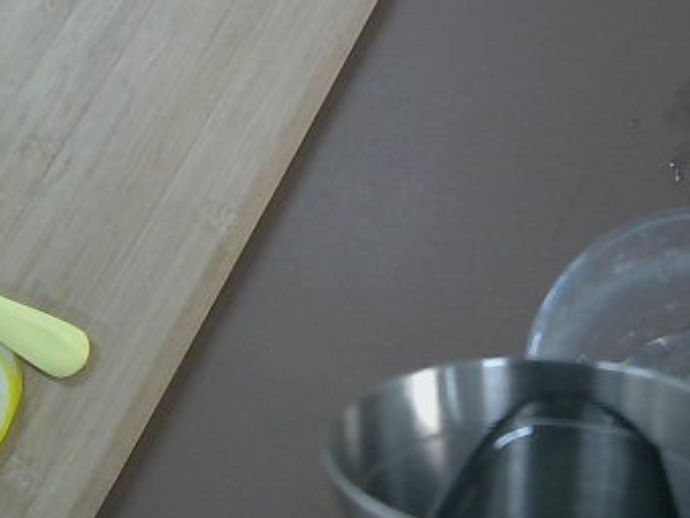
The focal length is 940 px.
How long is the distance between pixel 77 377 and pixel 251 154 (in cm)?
12.1

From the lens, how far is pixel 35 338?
42.3 cm

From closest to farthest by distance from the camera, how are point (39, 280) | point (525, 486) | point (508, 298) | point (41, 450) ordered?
point (525, 486), point (508, 298), point (41, 450), point (39, 280)

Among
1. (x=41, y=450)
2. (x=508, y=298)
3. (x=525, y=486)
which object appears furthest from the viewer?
(x=41, y=450)

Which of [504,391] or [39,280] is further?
[39,280]

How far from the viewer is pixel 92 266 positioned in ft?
1.436

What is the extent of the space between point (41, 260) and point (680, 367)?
328mm

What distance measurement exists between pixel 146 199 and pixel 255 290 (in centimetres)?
6.8

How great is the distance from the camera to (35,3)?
20.27 inches

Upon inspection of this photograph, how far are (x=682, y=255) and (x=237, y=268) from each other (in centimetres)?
27.9

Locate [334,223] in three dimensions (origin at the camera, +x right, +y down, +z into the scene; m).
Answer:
(-0.004, -0.016, 0.420)

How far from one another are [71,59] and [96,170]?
7.1cm

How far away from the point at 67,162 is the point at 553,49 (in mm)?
236

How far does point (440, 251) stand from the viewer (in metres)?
0.397

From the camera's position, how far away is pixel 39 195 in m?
0.464

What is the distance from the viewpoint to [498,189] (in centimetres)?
39.8

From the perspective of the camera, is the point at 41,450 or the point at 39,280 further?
the point at 39,280

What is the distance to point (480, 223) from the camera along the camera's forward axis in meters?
0.395

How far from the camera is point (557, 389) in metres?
0.194

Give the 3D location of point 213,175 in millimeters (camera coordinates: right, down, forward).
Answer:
(-59, -38, 434)

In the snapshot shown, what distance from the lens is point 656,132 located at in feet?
1.251

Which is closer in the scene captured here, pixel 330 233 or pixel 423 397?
pixel 423 397

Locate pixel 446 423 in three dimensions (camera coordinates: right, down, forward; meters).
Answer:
(0.021, 0.035, 0.199)
